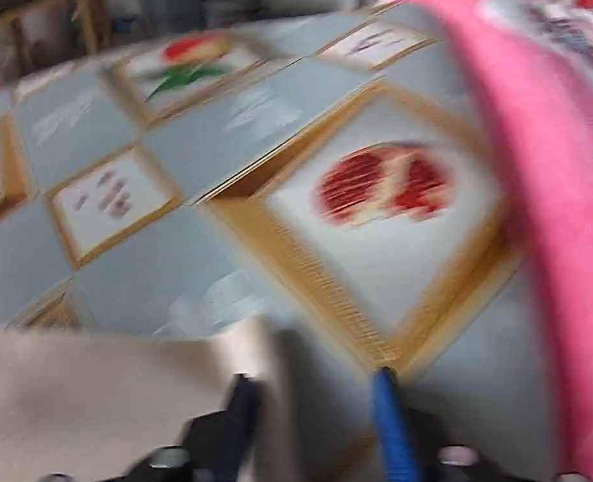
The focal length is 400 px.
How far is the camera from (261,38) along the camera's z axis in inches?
12.45

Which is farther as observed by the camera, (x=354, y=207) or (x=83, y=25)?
(x=83, y=25)

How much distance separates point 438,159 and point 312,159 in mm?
66

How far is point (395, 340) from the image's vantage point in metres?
0.14

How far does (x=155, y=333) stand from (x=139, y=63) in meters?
0.24

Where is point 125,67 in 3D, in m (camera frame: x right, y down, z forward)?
(-0.144, -0.150, 0.291)

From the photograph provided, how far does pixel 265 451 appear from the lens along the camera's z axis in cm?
10.9

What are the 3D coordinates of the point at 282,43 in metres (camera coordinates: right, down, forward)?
(-0.013, -0.169, 0.308)

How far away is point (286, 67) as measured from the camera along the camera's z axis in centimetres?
27.7

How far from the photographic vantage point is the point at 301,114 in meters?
0.24

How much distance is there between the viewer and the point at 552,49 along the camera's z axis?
0.27 meters

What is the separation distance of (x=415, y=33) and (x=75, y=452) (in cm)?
33.5

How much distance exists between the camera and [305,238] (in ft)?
0.58

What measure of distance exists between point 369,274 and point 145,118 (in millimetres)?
188

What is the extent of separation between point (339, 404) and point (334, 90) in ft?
0.63

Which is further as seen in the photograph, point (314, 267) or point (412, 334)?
point (314, 267)

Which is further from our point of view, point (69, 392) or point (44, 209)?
point (44, 209)

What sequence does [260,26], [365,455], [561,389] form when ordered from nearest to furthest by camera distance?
[365,455] → [561,389] → [260,26]

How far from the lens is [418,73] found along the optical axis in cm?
23.7

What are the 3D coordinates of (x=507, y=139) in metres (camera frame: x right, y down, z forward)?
(0.131, -0.067, 0.218)

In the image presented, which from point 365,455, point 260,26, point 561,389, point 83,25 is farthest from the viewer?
point 83,25

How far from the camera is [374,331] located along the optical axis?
0.466ft

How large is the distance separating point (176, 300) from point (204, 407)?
5.8 centimetres
